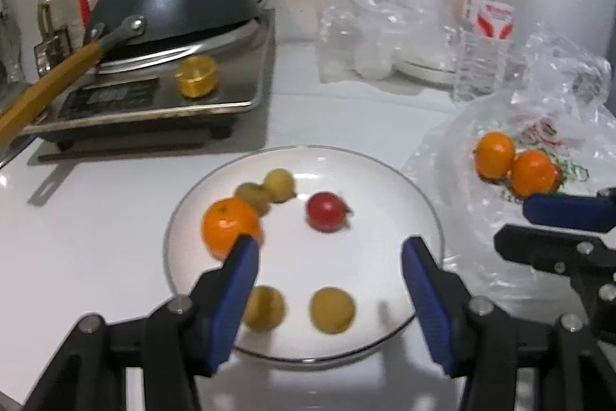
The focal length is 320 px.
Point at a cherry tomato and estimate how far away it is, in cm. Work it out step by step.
Position in the image: (328, 213)
Opposite edges: (306, 204), (346, 219)
Size in pixels = sqrt((346 - 306)^2 + (219 - 204)^2) = 43 px
True size: about 2.9 cm
Distance = focal length * true size / size in pixels = 320 * 2.9 / 43 = 21.6 cm
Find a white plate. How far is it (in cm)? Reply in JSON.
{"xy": [357, 258], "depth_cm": 20.8}
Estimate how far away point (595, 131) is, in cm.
29.7
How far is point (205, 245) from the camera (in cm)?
20.4
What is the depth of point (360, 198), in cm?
25.0
